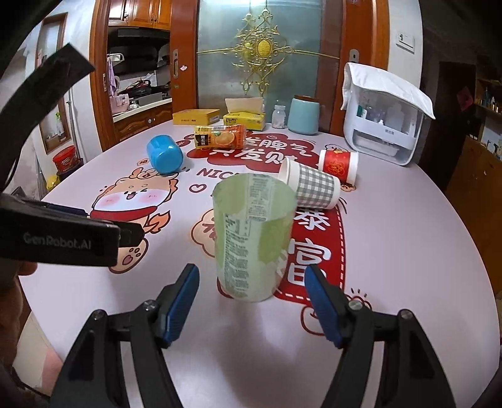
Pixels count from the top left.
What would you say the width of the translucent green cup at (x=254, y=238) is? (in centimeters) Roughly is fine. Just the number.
5
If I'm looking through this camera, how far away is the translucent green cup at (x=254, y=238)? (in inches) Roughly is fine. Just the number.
5
